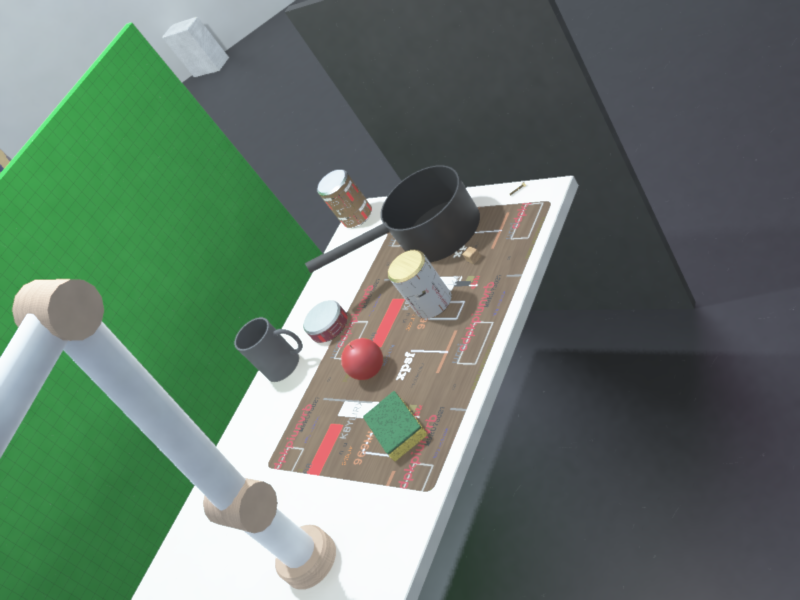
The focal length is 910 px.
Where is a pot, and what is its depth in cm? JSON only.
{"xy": [415, 210], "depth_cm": 182.4}
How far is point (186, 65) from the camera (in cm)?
475.8
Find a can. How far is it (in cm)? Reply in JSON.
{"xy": [325, 321], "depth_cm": 171.8}
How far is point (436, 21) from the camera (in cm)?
173.7
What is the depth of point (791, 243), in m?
2.112
